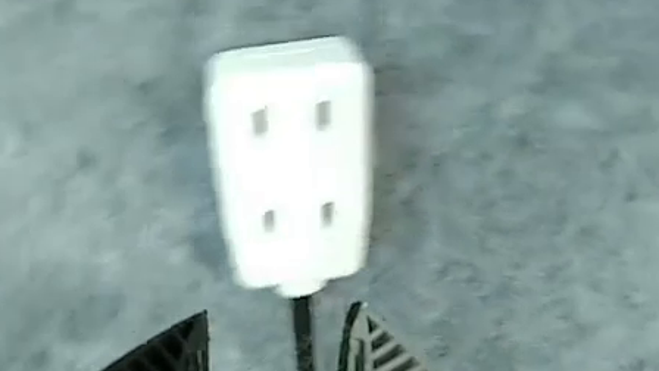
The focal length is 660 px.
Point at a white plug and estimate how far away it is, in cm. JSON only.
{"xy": [289, 106], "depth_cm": 12.0}
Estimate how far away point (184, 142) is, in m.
0.15
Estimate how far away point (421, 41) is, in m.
0.14
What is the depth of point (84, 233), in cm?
15.7
